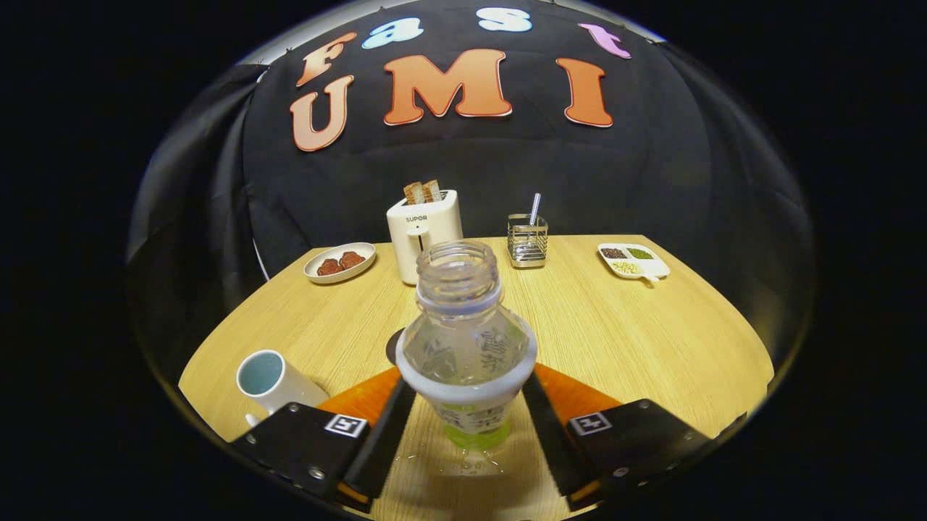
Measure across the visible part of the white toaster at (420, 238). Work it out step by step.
Real size ≈ 12.3 cm
Edge pixels: (393, 245), (461, 230)
Size in pixels = √((461 − 393)² + (245 − 230)²) = 70 px
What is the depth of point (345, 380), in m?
0.230
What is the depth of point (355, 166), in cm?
60.8
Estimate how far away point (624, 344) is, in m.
0.249
